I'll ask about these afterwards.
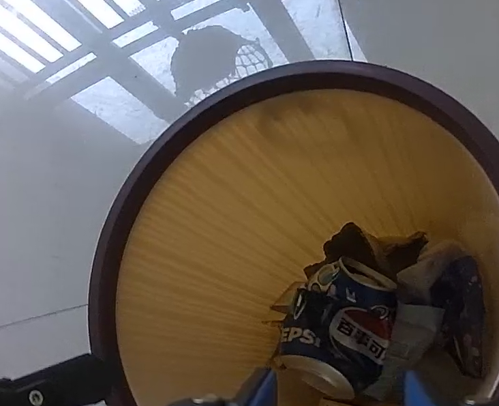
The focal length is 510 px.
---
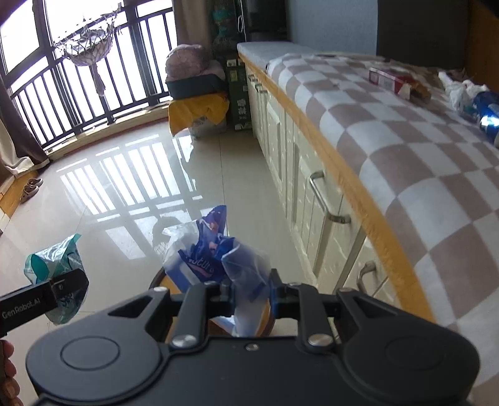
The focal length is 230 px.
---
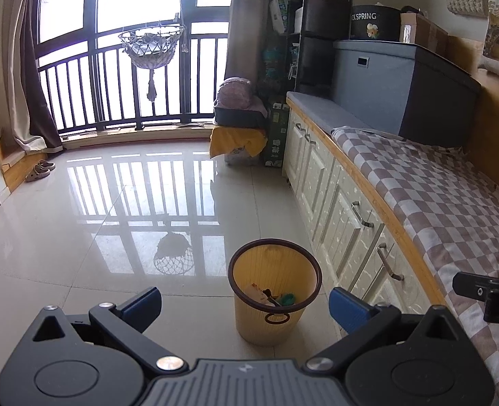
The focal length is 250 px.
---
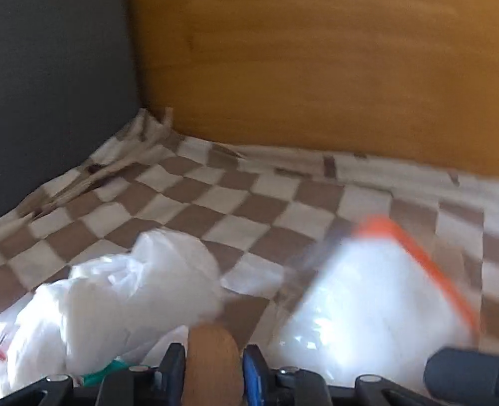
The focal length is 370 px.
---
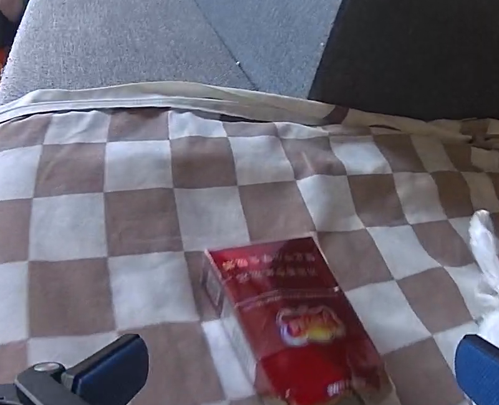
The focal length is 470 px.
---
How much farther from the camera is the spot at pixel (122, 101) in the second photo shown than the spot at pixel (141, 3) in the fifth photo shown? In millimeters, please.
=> 1005 millimeters.
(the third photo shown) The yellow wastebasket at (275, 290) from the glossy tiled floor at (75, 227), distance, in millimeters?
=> 1055 millimeters.
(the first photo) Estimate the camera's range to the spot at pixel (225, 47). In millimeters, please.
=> 687 millimeters.
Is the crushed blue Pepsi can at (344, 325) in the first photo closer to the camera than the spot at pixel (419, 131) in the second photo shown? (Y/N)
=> N.
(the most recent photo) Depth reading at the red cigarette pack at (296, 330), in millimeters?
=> 178 millimeters.
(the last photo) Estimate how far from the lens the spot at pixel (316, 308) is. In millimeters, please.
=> 189 millimeters.
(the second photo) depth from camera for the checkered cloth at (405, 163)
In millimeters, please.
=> 130 millimeters.
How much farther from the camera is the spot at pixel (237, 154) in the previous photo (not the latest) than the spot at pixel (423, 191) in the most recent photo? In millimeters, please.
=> 75 millimeters.
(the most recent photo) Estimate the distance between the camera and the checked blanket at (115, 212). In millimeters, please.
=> 228 millimeters.
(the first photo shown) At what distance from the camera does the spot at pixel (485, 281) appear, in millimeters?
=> 328 millimeters.
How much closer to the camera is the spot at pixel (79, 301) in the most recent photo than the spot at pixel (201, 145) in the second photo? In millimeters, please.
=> 1099 millimeters.
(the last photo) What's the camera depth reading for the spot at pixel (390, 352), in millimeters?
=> 208 millimeters.
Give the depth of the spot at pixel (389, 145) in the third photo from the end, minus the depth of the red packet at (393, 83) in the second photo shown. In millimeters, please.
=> 437 millimeters.
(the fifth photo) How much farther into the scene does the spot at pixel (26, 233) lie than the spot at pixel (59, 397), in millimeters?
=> 121 millimeters.
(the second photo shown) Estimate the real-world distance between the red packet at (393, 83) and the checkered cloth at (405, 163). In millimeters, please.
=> 192 millimeters.
